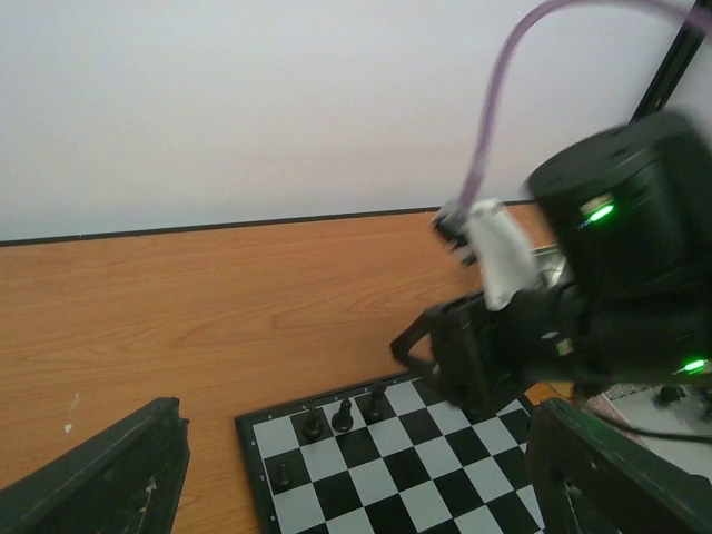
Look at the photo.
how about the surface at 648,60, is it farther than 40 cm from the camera Yes
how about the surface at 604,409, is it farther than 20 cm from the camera Yes
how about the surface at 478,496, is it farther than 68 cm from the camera No
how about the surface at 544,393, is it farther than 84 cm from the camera No
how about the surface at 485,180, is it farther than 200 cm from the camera No
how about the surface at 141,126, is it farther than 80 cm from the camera No
